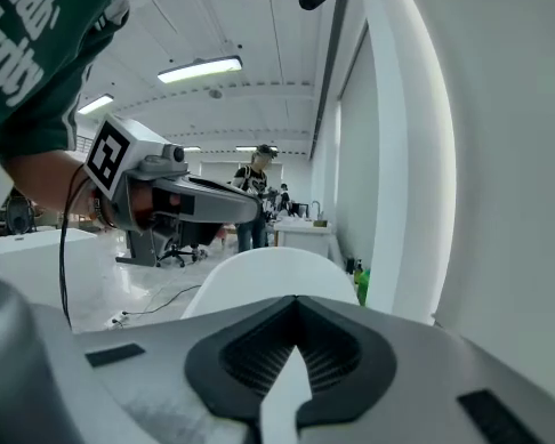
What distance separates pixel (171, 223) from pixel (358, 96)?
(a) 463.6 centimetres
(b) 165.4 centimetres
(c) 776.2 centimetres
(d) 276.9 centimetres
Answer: (b)
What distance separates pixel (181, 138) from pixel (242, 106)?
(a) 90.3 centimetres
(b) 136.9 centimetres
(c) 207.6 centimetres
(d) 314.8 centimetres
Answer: (c)
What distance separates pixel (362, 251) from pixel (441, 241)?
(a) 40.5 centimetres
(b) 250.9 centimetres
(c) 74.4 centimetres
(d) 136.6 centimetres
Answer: (c)
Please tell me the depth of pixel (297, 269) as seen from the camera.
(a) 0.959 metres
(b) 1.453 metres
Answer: (a)
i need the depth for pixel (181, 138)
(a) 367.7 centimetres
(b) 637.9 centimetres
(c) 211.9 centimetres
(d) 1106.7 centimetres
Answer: (a)
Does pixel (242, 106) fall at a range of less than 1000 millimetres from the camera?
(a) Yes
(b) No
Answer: (b)
